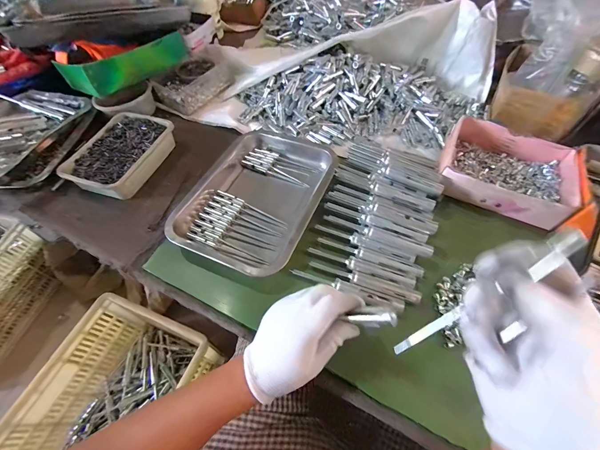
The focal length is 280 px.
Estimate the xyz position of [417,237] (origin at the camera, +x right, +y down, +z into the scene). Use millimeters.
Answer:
(160, 17, 382)

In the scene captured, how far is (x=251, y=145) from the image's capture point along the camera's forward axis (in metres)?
0.514

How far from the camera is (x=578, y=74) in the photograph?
38.0 centimetres

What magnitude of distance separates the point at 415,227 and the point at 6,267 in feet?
3.619

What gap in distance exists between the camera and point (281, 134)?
53.7 centimetres

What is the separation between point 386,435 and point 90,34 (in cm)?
91.1

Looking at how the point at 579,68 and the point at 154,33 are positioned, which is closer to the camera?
the point at 579,68

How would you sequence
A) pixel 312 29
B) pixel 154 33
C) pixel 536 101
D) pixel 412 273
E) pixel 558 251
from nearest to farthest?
pixel 558 251 → pixel 412 273 → pixel 536 101 → pixel 154 33 → pixel 312 29

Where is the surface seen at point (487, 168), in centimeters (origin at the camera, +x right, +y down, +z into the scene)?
(31.0, -9.4, 46.5)

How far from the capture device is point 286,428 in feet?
1.326

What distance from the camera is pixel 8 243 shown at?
31.90 inches

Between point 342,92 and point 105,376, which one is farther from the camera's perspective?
point 105,376

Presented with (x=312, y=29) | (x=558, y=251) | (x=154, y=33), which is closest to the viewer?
(x=558, y=251)

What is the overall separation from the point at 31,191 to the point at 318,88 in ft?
1.791

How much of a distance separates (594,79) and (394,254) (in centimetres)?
34.9

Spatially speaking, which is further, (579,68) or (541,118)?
(541,118)

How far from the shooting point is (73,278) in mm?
926

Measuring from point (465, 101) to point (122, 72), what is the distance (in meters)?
0.682

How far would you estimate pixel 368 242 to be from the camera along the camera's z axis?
0.392 metres

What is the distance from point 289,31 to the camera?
2.427 ft

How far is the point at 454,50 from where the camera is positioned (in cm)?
56.6

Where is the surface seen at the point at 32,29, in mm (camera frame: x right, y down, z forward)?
(-518, -379, 545)

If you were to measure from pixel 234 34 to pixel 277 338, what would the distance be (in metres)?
0.824
